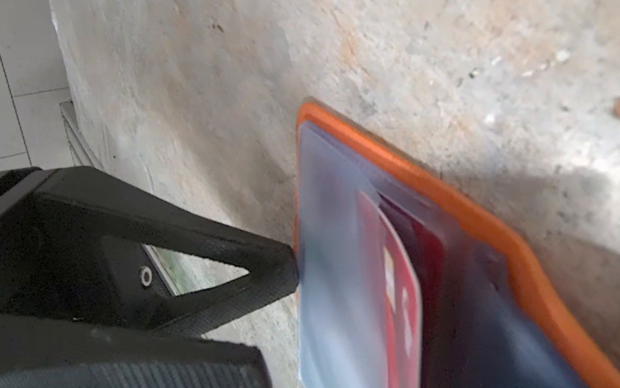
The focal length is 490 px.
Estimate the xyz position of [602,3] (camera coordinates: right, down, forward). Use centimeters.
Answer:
(4.2, -2.5, 6.3)

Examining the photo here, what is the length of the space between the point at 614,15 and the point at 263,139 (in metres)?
0.13

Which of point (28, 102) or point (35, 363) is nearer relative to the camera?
point (35, 363)

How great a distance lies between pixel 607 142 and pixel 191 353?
0.321ft

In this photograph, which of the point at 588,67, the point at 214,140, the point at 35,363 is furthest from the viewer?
the point at 214,140

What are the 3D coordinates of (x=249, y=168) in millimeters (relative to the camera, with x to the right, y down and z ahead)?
(-21, -9, 192)

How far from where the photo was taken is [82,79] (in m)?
0.44

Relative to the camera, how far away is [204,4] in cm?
18.5

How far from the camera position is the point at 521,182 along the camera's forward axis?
0.279 feet

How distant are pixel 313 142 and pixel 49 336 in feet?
0.23

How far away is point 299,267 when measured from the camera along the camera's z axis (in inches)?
6.56

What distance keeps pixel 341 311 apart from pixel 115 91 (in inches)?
10.23

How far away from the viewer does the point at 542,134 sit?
78 mm

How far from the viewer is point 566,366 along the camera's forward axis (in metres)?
0.08

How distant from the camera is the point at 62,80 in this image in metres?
0.57

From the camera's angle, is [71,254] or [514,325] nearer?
[514,325]

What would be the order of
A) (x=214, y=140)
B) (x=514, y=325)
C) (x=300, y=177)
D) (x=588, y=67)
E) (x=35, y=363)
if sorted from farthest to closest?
(x=214, y=140)
(x=300, y=177)
(x=35, y=363)
(x=514, y=325)
(x=588, y=67)

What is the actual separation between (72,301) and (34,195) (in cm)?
3.5

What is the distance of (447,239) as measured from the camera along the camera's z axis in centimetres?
10.1

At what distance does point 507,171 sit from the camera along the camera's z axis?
8.7cm

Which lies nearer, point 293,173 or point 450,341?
point 450,341

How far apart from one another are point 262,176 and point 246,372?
0.250ft

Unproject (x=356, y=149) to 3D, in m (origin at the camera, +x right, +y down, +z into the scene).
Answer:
(0.012, -0.011, 0.126)
